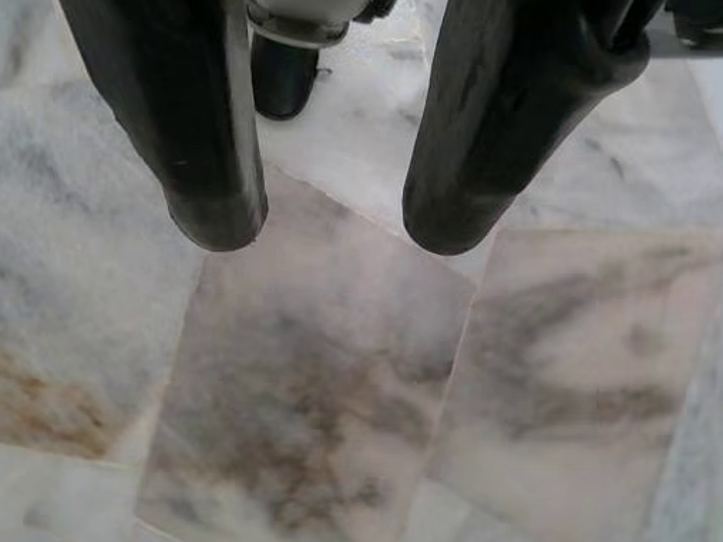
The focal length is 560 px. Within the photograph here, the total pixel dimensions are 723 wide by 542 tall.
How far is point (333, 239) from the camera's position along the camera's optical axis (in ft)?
2.089

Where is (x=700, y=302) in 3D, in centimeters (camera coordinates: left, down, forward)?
(-42.8, 4.0, 73.4)

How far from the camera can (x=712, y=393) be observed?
2.463 feet

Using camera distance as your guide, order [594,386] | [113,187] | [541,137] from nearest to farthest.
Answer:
1. [541,137]
2. [113,187]
3. [594,386]

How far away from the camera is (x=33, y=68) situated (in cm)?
56.8

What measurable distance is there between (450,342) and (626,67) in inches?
24.72

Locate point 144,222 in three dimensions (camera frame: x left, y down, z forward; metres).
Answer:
(0.237, -0.053, 0.602)

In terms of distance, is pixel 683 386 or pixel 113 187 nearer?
pixel 113 187

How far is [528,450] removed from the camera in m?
0.707

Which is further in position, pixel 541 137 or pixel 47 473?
pixel 47 473

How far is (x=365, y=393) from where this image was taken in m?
0.661

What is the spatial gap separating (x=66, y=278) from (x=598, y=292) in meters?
0.619

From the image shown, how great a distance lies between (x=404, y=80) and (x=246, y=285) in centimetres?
28.9

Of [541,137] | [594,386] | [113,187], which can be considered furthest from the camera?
[594,386]

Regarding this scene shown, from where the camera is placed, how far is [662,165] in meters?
0.706

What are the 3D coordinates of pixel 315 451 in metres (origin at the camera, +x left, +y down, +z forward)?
(0.055, 0.211, 0.657)

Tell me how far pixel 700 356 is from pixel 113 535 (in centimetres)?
74.9

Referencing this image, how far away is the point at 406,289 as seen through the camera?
2.160ft

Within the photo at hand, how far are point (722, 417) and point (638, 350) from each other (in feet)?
0.514

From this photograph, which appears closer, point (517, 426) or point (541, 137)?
point (541, 137)

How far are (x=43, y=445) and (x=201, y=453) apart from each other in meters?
0.173

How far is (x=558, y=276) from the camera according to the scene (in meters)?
0.693

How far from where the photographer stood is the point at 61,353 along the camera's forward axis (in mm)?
599
